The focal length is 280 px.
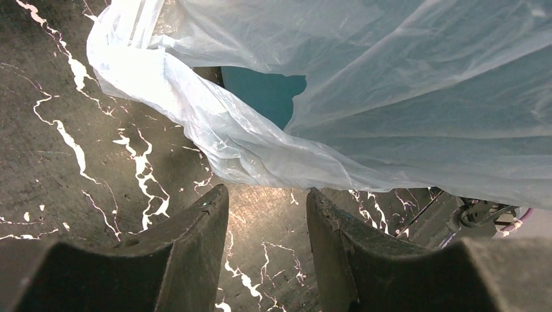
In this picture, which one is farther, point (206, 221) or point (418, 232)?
point (418, 232)

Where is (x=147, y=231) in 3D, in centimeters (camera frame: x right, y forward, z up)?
(-3.8, 8.6, -2.2)

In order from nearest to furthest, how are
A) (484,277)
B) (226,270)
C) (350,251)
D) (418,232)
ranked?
(484,277), (350,251), (226,270), (418,232)

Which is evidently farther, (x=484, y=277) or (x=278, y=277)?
(x=278, y=277)

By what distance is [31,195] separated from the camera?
0.745 ft

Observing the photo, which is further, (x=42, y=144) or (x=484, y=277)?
(x=42, y=144)

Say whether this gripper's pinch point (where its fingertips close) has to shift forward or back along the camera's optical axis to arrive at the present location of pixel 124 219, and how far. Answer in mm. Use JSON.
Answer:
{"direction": "forward", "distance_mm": 104}

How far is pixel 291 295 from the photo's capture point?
1.035 ft

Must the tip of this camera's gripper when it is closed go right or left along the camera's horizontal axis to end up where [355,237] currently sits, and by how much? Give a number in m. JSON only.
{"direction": "right", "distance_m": 0.027}

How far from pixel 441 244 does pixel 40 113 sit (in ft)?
1.697

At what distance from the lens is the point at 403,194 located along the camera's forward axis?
15.56 inches

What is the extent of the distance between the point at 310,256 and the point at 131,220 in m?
0.197

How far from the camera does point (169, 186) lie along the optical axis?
27.1 cm

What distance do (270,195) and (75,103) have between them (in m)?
0.205

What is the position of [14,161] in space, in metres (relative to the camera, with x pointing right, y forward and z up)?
(-0.207, 0.224, -0.002)

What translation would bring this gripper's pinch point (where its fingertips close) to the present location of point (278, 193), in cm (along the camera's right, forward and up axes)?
(1.1, 16.8, -2.1)

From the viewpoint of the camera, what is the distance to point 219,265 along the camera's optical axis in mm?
122

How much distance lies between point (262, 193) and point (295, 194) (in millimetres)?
41

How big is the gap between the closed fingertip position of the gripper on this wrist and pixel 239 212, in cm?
15.6

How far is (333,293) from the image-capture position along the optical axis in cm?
8.5

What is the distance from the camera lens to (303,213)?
12.96 inches

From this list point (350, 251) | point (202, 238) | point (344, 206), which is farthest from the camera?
point (344, 206)

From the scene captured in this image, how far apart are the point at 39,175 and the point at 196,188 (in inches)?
5.07

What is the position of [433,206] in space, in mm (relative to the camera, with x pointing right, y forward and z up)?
(245, 421, -72)

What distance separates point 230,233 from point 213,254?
187 millimetres

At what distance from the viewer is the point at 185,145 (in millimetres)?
280

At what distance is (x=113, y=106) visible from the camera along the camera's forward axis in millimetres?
256
